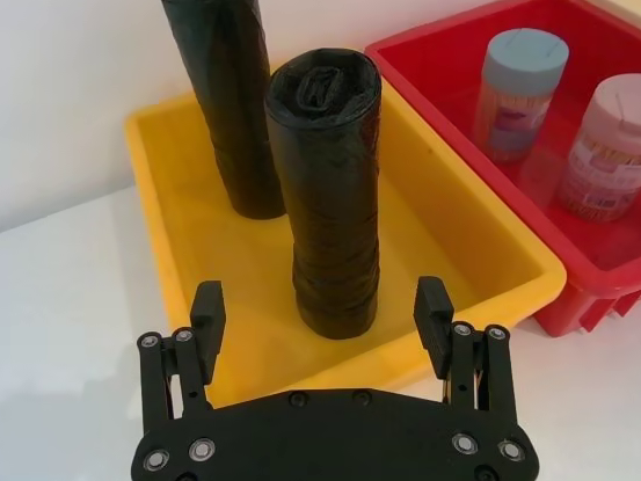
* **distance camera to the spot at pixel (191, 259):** 31.6 cm
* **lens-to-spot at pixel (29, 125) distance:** 31.4 cm
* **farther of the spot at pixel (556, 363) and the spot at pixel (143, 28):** The spot at pixel (143, 28)
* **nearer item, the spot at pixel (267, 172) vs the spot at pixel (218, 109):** The spot at pixel (218, 109)
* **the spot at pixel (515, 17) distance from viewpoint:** 36.3 cm
